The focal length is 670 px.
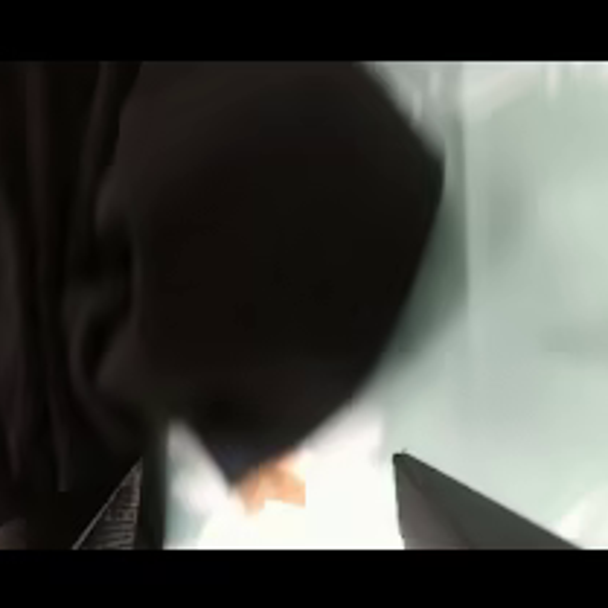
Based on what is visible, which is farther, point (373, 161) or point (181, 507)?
point (181, 507)

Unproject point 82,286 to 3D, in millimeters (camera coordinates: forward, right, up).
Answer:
(295, -99, 8)

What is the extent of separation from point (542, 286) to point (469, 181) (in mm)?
32

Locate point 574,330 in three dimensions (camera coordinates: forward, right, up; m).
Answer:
(0.161, 0.063, -0.006)

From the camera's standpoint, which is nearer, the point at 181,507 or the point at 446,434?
the point at 446,434

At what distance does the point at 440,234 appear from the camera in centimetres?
18.0

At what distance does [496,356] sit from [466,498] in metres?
0.039

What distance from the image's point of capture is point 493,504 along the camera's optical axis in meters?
0.155

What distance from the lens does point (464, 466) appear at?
189mm

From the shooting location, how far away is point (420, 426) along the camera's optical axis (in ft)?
0.645

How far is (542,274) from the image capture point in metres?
0.163

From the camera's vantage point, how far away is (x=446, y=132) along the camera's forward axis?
17.3 centimetres

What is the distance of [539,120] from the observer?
6.19 inches

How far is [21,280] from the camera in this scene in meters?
0.323

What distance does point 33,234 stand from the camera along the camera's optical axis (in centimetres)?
31.3

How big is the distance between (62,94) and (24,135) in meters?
0.034

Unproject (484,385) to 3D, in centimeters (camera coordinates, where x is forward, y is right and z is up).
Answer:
(18.0, 4.8, -2.2)

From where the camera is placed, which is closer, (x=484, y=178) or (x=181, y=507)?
(x=484, y=178)

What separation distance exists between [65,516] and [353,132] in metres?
0.124

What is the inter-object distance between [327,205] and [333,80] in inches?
1.35

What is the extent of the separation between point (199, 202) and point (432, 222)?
3.19 inches
